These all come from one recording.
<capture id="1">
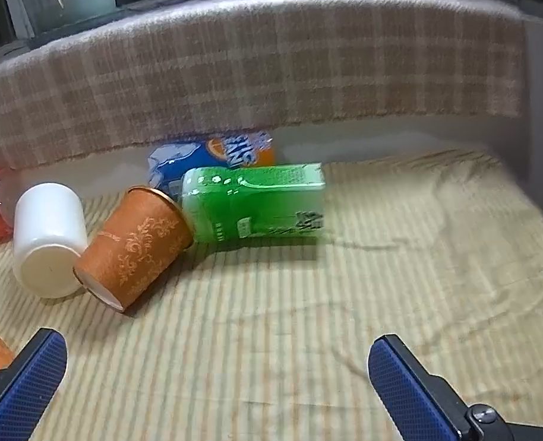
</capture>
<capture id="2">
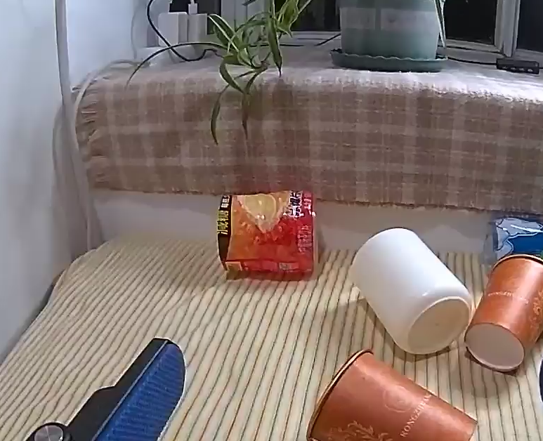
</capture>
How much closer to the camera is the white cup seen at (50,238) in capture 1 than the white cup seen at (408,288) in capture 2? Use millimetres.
61
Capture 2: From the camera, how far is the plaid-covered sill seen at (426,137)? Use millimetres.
410
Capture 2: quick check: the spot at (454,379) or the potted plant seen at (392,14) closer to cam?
spot at (454,379)
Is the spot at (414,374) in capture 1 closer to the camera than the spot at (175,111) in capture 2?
yep
